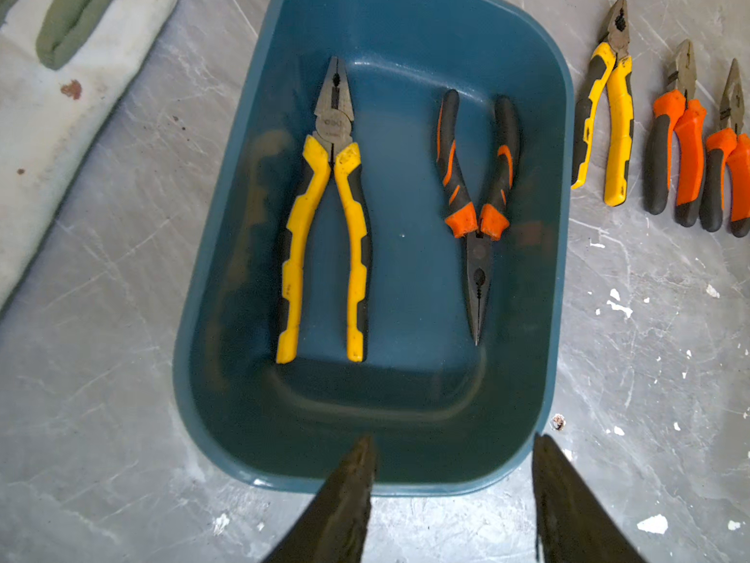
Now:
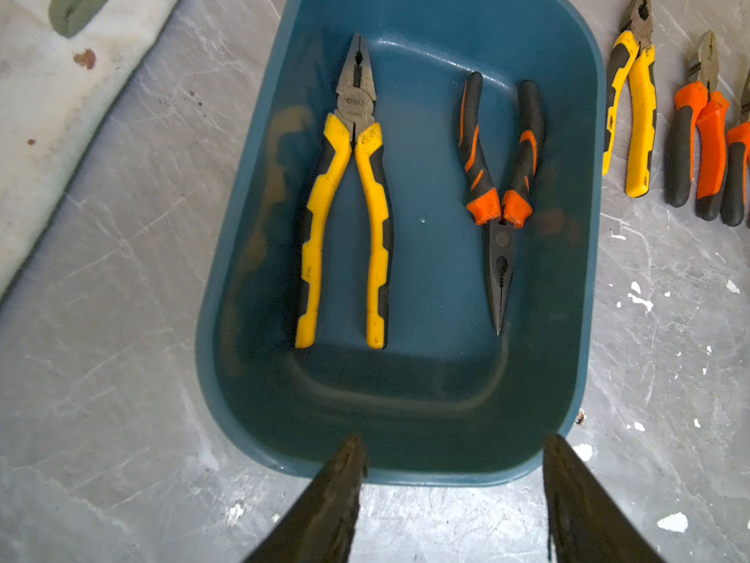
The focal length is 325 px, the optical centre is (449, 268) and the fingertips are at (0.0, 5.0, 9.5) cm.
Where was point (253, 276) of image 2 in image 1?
[235, 296]
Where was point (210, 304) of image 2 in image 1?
[187, 325]
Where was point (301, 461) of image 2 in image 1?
[275, 475]
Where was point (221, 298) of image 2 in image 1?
[198, 319]
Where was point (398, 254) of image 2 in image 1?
[378, 269]
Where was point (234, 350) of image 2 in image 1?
[217, 367]
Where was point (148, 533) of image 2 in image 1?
[138, 543]
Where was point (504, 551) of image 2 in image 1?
[484, 555]
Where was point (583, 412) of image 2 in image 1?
[562, 418]
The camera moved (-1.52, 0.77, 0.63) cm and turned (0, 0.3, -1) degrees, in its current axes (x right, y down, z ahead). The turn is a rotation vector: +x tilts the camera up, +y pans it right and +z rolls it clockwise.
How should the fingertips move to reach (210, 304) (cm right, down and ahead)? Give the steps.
Same point in image 1: (187, 325)
Lens distortion: small
With the camera's turn undone = (187, 325) rotated by (0, -0.3, 1) degrees = (183, 321)
Shift in x = 183 - 210 = -27 px
Pixels from centre = 183 - 449 = -266 px
Depth = (focal length * move right - pixels from centre * move ahead) / shift = (325 * (-1.52) - (-266) * 0.63) / (-27) = (-494 - (-167.58)) / (-27) = -326.42 / (-27) = 12.1 cm
Right of the camera = (x - centre x) * depth / focal length = (210 - 449) * 12.1 / 325 = -8.9 cm
Down from the camera = (y - centre y) * depth / focal length = (304 - 268) * 12.1 / 325 = 1.3 cm
Offset = (right, down, depth) - fingertips = (-8.9, 1.3, 12.1) - (0.0, 5.0, 9.5) = (-8.9, -3.7, 2.6) cm
Would closing now pinch that exact spot? no
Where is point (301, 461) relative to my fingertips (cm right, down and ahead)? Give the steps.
Same point in image 1: (275, 475)
Lens distortion: small
With the camera's turn undone = (275, 475) rotated by (0, -0.3, 1) degrees = (269, 472)
Shift in x = 269 - 301 = -32 px
Pixels from centre = 269 - 449 = -180 px
Depth = (focal length * move right - pixels from centre * move ahead) / shift = (325 * (-1.52) - (-180) * 0.63) / (-32) = (-494 - (-113.4)) / (-32) = -380.6 / (-32) = 11.9 cm
Right of the camera: about -5.5 cm
Down from the camera: about 6.6 cm
Offset = (right, down, depth) - fingertips = (-5.5, 6.6, 11.9) - (0.0, 5.0, 9.5) = (-5.5, 1.6, 2.4) cm
Would closing now pinch that exact spot? no
